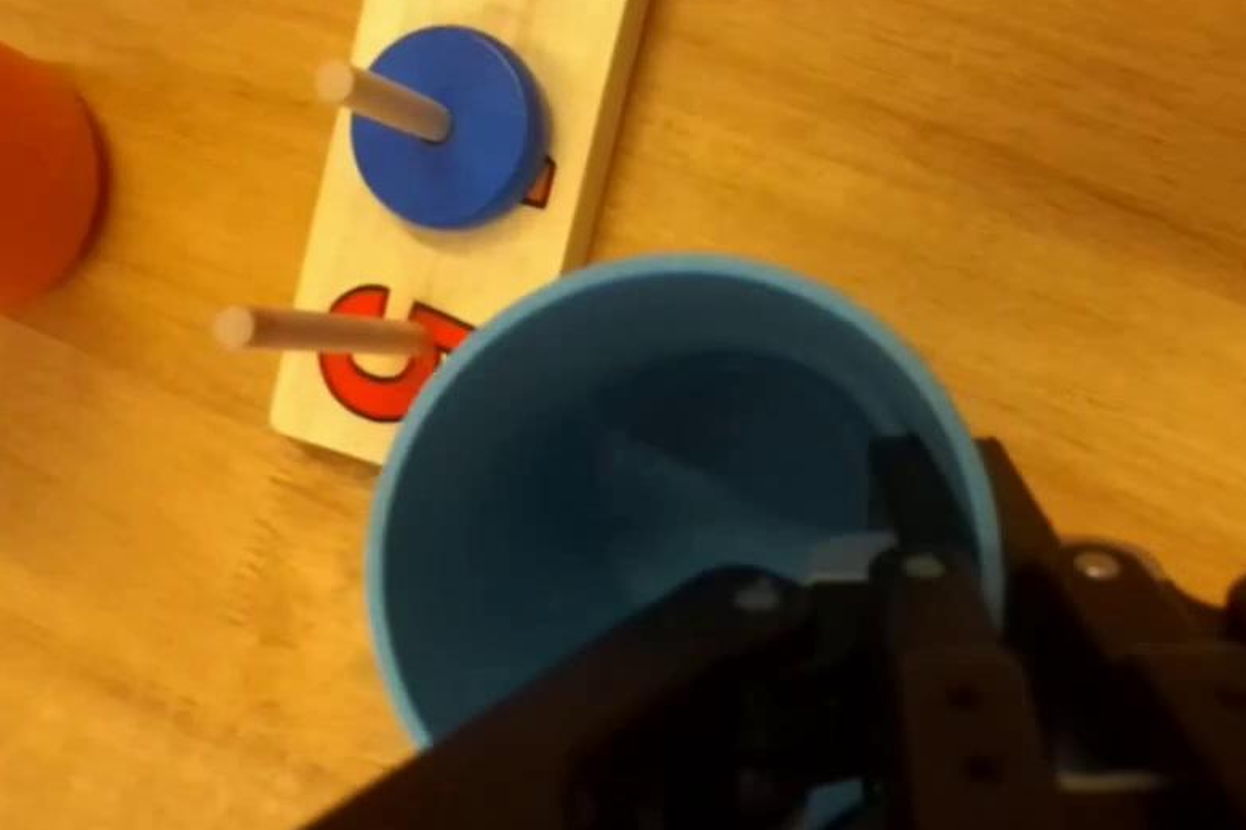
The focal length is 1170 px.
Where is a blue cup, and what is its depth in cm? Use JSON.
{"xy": [630, 451], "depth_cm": 20.6}
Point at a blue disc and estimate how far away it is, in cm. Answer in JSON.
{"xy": [445, 183], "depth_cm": 22.2}
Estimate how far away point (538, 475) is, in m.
0.184
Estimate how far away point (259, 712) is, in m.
0.253
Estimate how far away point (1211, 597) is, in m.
0.207
